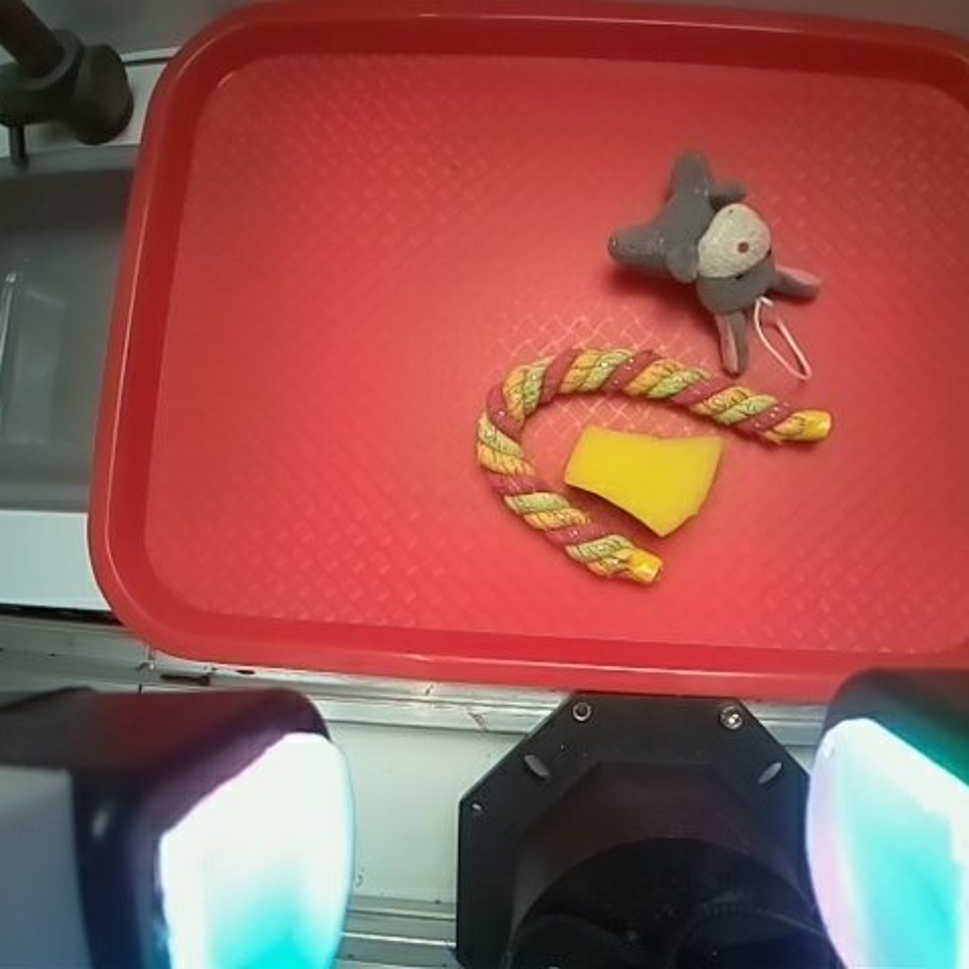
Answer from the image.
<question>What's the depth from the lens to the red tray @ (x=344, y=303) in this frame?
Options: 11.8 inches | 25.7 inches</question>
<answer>11.8 inches</answer>
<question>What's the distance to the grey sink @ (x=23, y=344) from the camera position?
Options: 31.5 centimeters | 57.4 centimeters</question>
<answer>31.5 centimeters</answer>
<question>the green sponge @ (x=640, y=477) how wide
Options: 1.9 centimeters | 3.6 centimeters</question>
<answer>3.6 centimeters</answer>
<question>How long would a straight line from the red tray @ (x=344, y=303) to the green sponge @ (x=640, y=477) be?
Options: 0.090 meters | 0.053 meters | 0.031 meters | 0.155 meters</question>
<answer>0.155 meters</answer>
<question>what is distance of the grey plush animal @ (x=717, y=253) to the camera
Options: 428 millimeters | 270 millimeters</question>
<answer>270 millimeters</answer>
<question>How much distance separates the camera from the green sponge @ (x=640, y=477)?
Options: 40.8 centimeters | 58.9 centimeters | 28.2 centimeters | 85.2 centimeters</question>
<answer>28.2 centimeters</answer>
